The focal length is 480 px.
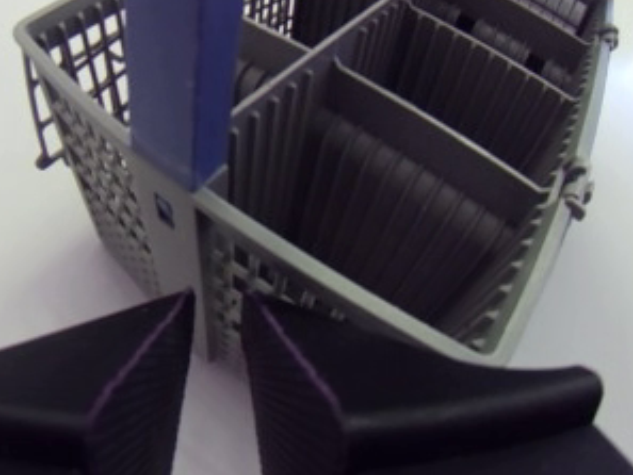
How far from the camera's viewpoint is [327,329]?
8.1cm

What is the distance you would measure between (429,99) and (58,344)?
0.544 ft

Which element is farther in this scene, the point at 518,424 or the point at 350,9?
the point at 350,9

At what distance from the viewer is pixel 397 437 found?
0.145 feet

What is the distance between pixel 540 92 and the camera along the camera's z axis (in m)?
0.16

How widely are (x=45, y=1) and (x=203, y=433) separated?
341 mm

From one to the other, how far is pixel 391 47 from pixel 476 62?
1.33 inches

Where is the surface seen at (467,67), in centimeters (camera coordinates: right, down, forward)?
(6.0, -6.3, 17.2)

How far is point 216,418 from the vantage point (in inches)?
7.03

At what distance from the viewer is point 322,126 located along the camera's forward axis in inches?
6.22

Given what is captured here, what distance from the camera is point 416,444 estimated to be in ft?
0.15

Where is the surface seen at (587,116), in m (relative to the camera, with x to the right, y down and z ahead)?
(0.090, -0.035, 0.136)

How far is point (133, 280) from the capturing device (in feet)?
0.66

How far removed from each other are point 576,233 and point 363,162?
0.18 meters

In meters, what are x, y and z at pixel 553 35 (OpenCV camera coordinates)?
(0.104, -0.080, 0.175)

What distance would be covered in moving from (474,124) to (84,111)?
144mm

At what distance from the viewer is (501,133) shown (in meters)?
0.18

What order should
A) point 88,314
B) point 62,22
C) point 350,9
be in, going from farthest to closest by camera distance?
1. point 350,9
2. point 88,314
3. point 62,22

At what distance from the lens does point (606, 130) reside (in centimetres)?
31.9

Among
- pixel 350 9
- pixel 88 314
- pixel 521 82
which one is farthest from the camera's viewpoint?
pixel 350 9

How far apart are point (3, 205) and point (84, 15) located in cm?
12.3

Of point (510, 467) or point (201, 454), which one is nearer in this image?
point (510, 467)
